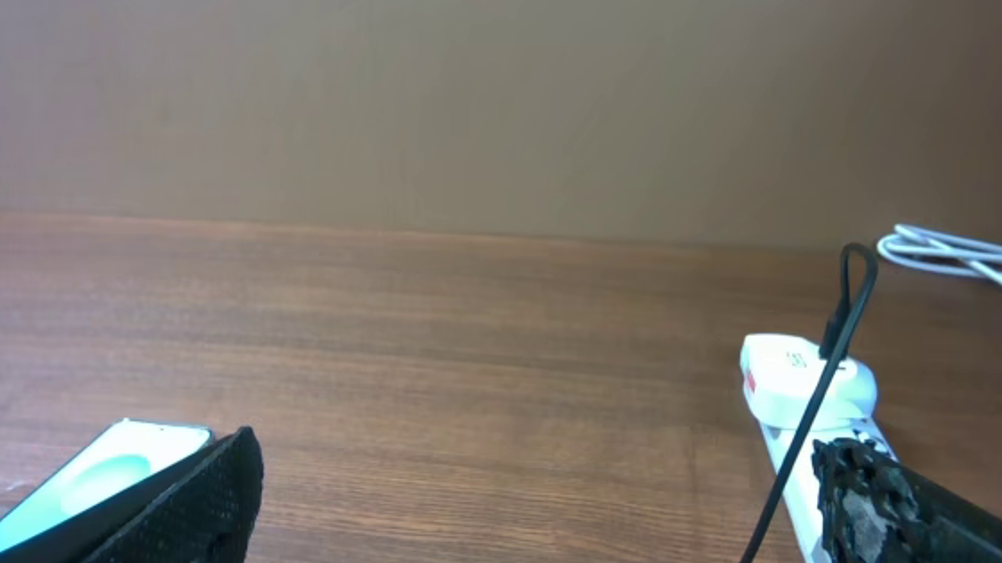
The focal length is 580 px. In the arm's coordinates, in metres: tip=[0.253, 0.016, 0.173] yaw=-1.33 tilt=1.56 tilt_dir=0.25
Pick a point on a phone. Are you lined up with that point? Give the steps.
Phone: pixel (137, 447)
Where the gripper would land if lowered vertically: below the picture
Error right in the picture ≈ -0.235 m
Error up in the picture ≈ 0.183 m
Picture right, in the arm's axes = (cos(yaw), sin(yaw)) = (cos(-1.33), sin(-1.33)) = (0.238, -0.971)
Picture up, in the arm's axes = (-sin(yaw), cos(yaw)) = (0.971, 0.238)
Move = error right × picture right + error up × picture up = -0.235 × (0.238, -0.971) + 0.183 × (0.971, 0.238) = (0.122, 0.272) m
New position = tip + move = (0.253, 0.016) + (0.122, 0.272) = (0.375, 0.288) m
Distance to move = √(0.122² + 0.272²) = 0.298 m
Lined up (within 0.02 m)? 0.298 ≥ 0.02, so no
